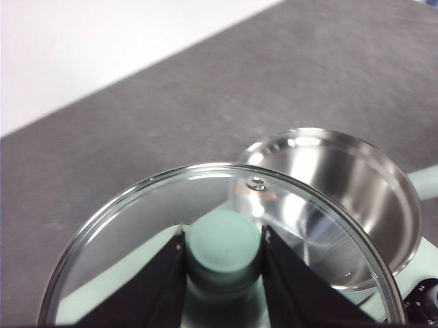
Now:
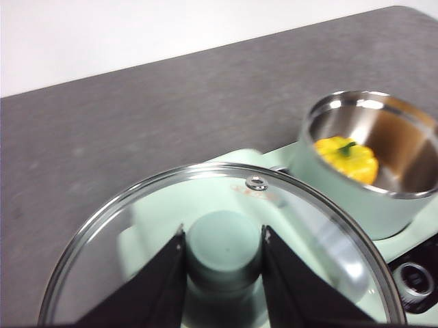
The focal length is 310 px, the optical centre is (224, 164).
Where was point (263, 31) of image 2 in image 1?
[190, 40]
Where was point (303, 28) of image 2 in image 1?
[235, 26]
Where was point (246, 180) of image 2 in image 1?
moved
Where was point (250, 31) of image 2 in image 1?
[175, 44]
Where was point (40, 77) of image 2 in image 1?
out of view
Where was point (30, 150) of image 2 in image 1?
out of view
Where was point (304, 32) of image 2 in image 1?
[236, 31]
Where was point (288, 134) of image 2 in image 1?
hidden
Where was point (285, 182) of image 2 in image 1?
moved
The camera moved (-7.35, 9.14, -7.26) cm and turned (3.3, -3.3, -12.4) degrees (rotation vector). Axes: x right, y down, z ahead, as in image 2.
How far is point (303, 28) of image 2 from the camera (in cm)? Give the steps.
Same point in image 1: (235, 26)
Lens distortion: small
Without the rotation = (235, 26) rotated by (-3.3, 3.3, 12.4) degrees = (279, 53)
Parallax in y = 53 - 28 = 25 px
Pixels from centre = 53 - 164 = -111 px
Depth = (focal length × move down - pixels from centre × move ahead) / parallax = (310 × 9.14 - (-111) × (-7.26)) / 25 = (2833.4 - 805.86) / 25 = 2027.54 / 25 = 81.1 cm
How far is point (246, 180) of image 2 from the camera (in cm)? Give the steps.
Same point in image 1: it moved, so can't triangulate
Estimated depth ≈ 19.1 cm
